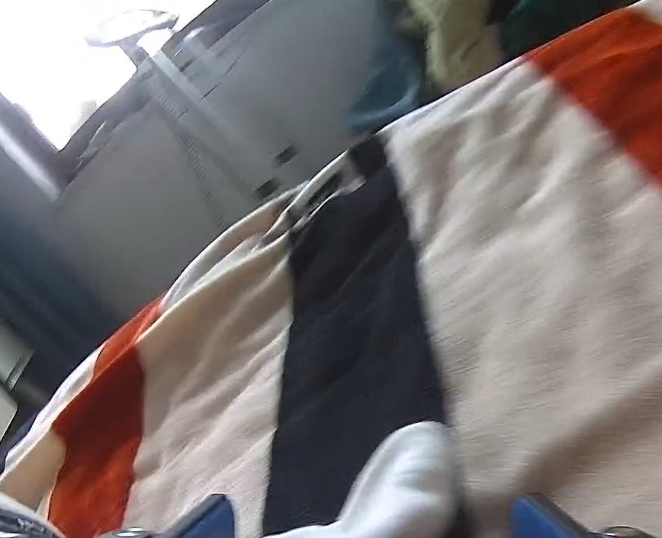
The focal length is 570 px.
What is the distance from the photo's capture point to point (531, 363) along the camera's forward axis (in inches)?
6.81

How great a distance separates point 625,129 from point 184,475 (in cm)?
28.3

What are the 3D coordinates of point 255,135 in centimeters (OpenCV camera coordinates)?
(-20.7, -36.6, 152.3)

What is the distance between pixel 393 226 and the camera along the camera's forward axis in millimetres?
321

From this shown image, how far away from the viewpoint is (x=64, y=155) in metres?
1.643

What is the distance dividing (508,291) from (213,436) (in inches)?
6.69

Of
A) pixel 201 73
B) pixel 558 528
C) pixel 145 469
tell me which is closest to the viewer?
pixel 558 528

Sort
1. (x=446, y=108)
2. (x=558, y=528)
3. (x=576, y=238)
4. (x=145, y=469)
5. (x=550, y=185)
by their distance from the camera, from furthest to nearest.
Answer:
(x=446, y=108)
(x=145, y=469)
(x=550, y=185)
(x=576, y=238)
(x=558, y=528)

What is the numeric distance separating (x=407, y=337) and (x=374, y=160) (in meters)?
0.185

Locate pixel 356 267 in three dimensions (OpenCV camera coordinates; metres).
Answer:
(0.014, -0.001, 0.317)

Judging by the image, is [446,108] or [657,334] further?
[446,108]

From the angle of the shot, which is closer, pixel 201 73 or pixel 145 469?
pixel 145 469

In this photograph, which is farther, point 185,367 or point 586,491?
point 185,367

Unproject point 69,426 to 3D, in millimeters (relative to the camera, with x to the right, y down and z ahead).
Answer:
(-200, 111, 389)

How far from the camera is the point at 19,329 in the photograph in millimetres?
1645

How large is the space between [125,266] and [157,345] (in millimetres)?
1421

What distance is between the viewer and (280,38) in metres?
1.423

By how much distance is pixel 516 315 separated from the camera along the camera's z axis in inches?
7.83

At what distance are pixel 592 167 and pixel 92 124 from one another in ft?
5.379

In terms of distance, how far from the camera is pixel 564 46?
13.32 inches

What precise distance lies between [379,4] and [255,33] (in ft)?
1.138

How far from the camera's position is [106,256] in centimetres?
169.4

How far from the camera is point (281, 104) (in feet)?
4.901
